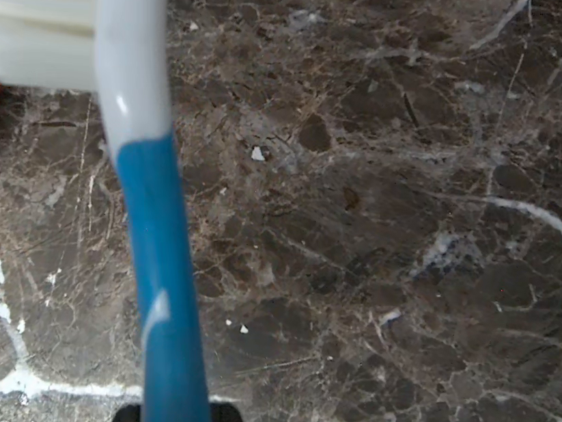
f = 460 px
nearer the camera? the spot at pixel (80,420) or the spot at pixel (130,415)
The nearer one is the spot at pixel (130,415).
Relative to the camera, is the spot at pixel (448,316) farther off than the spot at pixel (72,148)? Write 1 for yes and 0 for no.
1
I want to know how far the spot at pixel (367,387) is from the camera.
About 24.4 cm.
